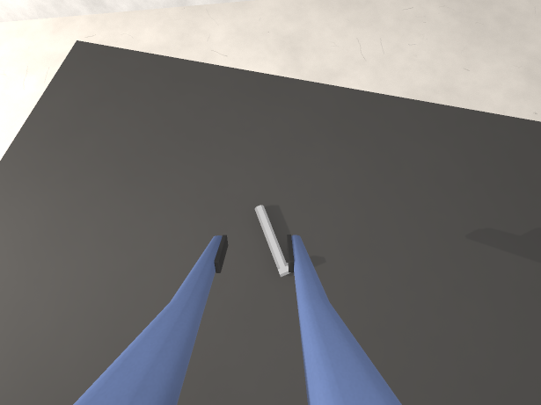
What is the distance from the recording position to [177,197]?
0.739 feet

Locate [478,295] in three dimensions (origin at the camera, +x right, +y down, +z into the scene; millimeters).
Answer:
(172, 77, 191)

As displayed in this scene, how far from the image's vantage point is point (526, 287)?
191 millimetres

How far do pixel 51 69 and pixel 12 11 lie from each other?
395mm

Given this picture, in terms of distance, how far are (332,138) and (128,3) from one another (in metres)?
0.539

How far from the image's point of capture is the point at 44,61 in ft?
0.922

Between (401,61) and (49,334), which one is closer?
(49,334)

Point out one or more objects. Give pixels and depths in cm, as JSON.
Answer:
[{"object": "hex key", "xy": [272, 241], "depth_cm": 20.2}]

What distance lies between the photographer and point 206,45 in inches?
10.97

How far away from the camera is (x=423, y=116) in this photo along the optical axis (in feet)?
0.787

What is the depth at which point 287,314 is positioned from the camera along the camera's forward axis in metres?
0.193

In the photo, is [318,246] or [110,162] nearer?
[318,246]

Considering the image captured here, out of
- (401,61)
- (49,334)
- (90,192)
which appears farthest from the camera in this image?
(401,61)

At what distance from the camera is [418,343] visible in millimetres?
183

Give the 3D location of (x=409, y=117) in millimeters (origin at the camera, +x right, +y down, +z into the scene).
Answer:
(146, -89, 240)

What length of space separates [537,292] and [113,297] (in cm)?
35.5

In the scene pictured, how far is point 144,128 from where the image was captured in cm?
24.8

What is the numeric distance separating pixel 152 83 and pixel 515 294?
40.4 centimetres
